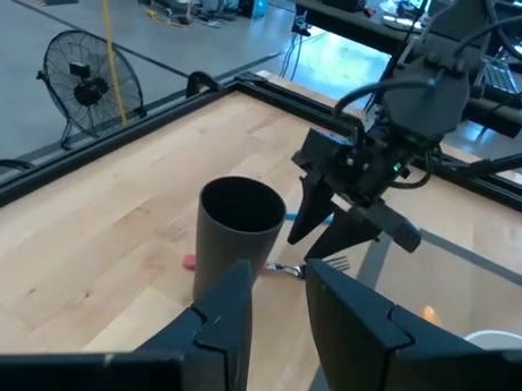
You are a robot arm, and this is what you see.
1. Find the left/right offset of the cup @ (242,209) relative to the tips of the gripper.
left 1.0 centimeters
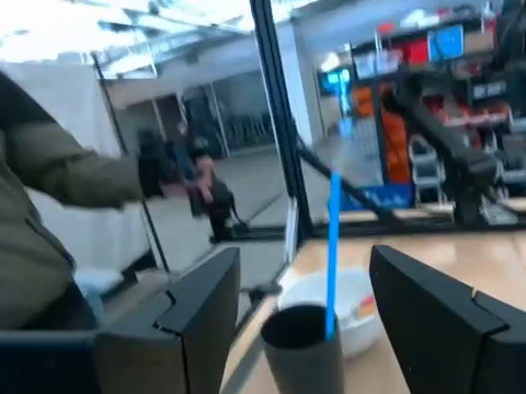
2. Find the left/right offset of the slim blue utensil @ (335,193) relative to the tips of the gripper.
right 4.3 centimeters
